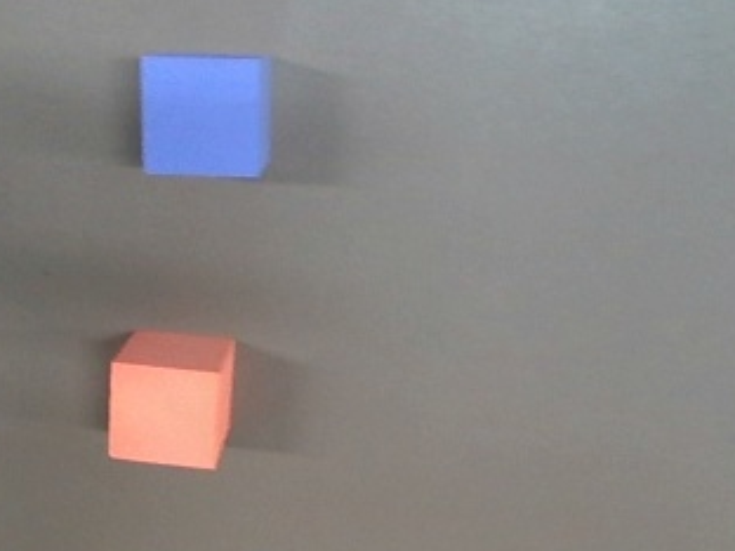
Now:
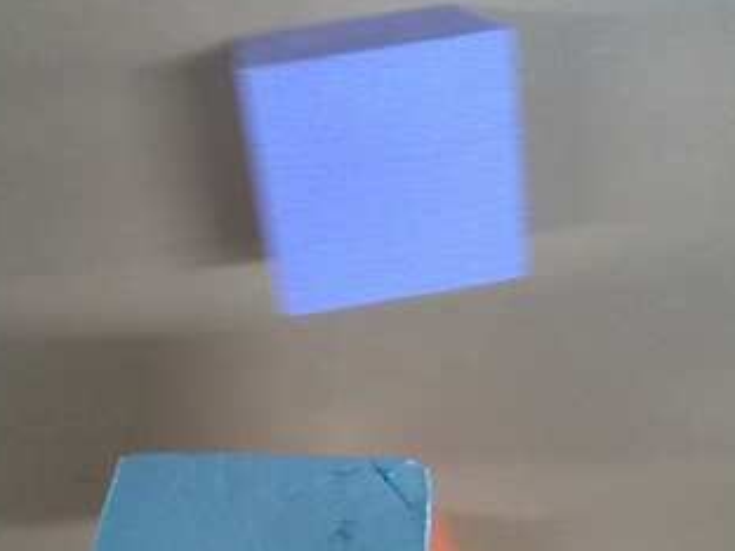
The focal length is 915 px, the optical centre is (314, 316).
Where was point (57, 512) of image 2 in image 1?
[33, 284]
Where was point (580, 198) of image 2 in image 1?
[338, 166]
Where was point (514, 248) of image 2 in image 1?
[259, 156]
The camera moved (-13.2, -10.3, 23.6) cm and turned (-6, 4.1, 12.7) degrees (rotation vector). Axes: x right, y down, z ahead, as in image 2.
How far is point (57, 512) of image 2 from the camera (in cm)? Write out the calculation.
Match in image 1: (33, 284)
Lens distortion: small
Without the rotation = (33, 284) rotated by (6, -4.1, -12.7) degrees = (-53, 258)
Disparity in y = 258 - 512 = -254 px
Pixels from centre = 258 - 316 = -58 px
Depth = (focal length * move down - pixels from centre * move ahead) / disparity = (915 * (-10.3) - (-58) * 23.6) / (-254) = (-9424.5 - (-1368.8)) / (-254) = -8055.7 / (-254) = 31.7 cm
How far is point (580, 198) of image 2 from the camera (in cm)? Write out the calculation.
Match in image 1: (338, 166)
Lens distortion: small
Without the rotation = (338, 166) rotated by (6, -4.1, -12.7) degrees = (228, 72)
Disparity in x = 228 - 580 = -352 px
Pixels from centre = 228 - 314 = -86 px
Depth = (focal length * move right - pixels from centre * move ahead) / disparity = (915 * (-13.2) - (-86) * 23.6) / (-352) = (-12078 - (-2029.6)) / (-352) = -10048.4 / (-352) = 28.5 cm
